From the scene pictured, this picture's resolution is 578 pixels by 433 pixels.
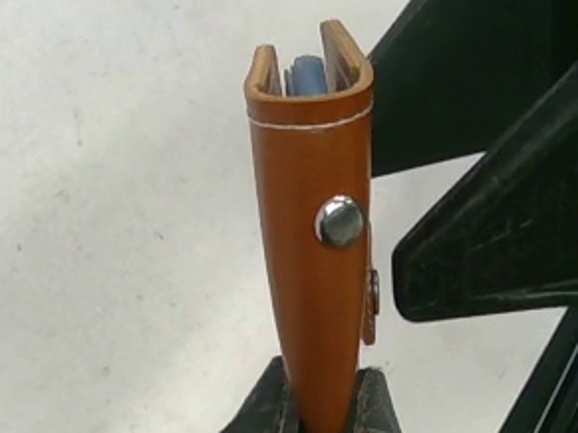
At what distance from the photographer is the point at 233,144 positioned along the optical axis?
47.6 cm

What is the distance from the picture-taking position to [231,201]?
45.8 cm

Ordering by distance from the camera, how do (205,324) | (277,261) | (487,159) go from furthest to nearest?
(205,324) > (487,159) > (277,261)

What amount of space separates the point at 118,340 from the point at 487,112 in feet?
0.87

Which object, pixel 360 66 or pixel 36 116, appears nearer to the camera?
pixel 360 66

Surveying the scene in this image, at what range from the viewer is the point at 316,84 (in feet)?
0.35

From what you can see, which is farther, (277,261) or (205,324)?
(205,324)

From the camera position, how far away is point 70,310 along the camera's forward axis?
15.79 inches

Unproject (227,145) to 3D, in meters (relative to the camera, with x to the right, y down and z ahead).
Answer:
(-0.036, -0.041, 0.474)

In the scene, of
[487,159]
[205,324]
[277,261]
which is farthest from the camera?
[205,324]

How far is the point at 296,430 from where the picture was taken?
0.10 m

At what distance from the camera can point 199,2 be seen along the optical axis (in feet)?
1.69

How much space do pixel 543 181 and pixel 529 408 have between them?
0.37m

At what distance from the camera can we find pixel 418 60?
181 mm

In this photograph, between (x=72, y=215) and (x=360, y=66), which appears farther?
(x=72, y=215)

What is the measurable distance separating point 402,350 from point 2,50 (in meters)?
0.28

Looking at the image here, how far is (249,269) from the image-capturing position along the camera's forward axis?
442 mm

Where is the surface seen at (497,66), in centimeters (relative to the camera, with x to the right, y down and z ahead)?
(5.0, -3.5, 18.6)

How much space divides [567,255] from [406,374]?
32.7cm

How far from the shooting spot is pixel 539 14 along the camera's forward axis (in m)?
0.18

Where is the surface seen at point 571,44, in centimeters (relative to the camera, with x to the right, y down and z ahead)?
(6.8, -4.1, 18.8)

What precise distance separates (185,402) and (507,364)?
19.9 cm

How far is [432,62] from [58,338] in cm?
27.4
